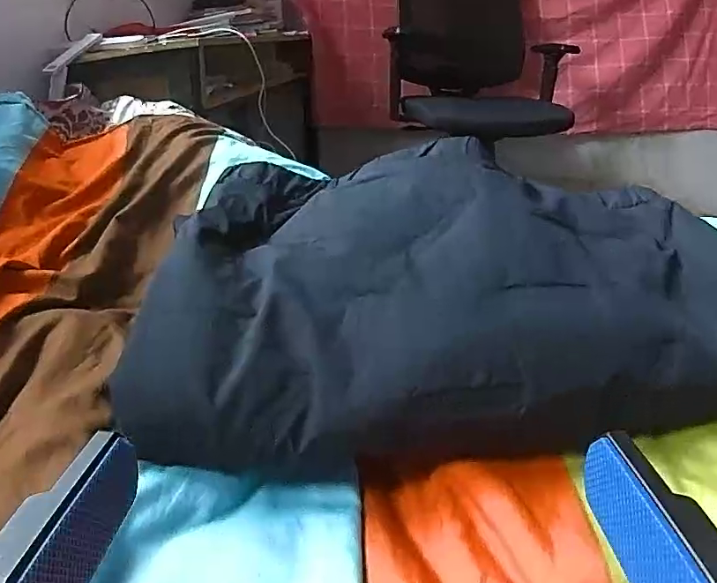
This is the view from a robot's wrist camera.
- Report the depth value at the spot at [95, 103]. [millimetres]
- 978 millimetres.
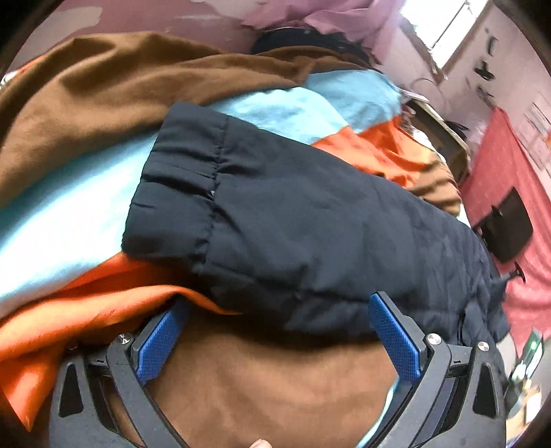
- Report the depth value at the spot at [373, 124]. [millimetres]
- 421 millimetres.
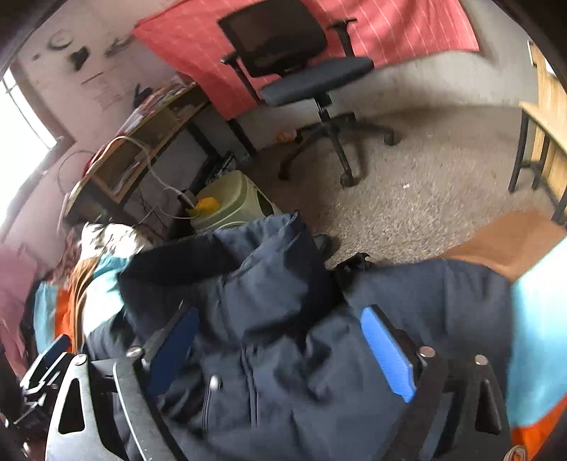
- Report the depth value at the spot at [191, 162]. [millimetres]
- 1365 millimetres.
